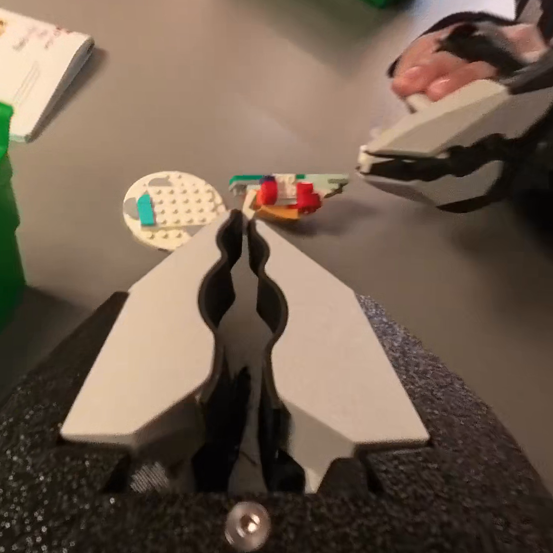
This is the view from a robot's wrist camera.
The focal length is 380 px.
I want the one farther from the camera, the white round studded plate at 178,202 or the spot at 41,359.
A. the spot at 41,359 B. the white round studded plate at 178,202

B

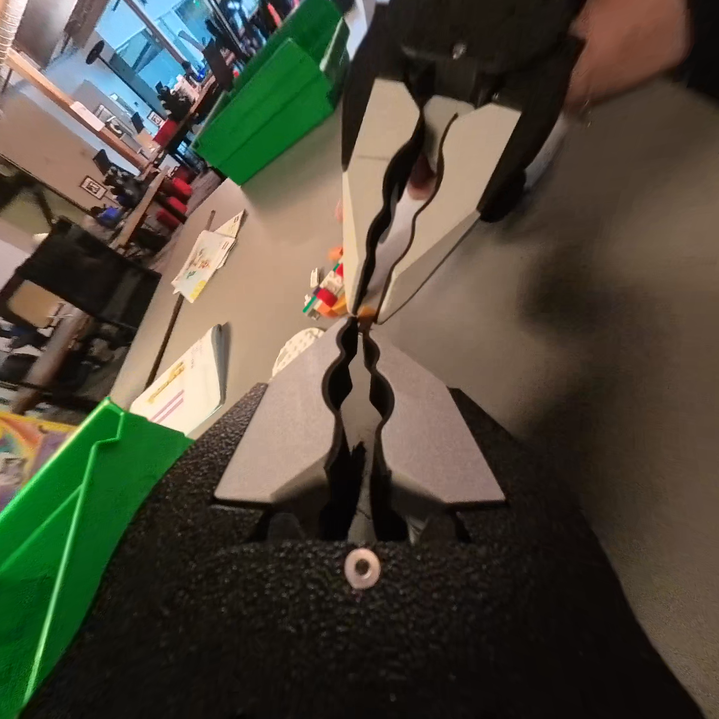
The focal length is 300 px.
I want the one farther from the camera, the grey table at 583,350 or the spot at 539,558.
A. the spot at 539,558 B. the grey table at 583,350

B

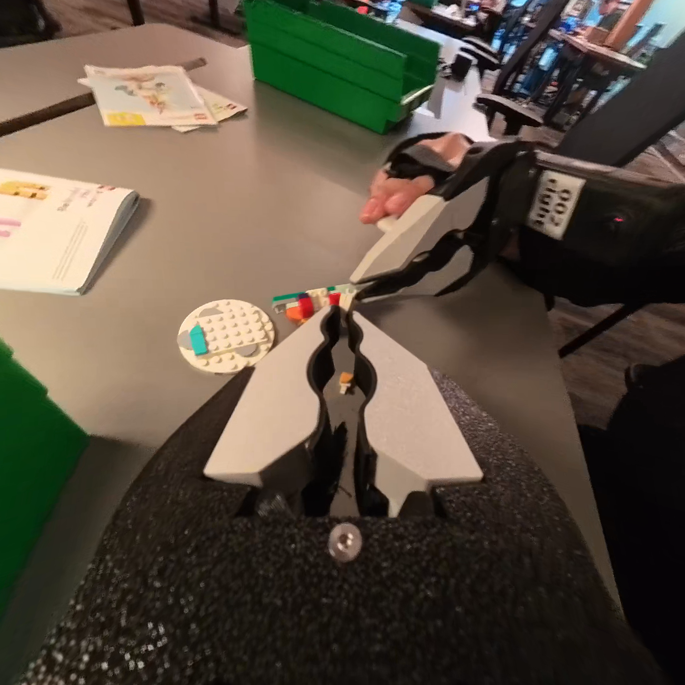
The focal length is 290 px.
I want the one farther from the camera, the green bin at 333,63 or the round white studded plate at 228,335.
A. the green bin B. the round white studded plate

A

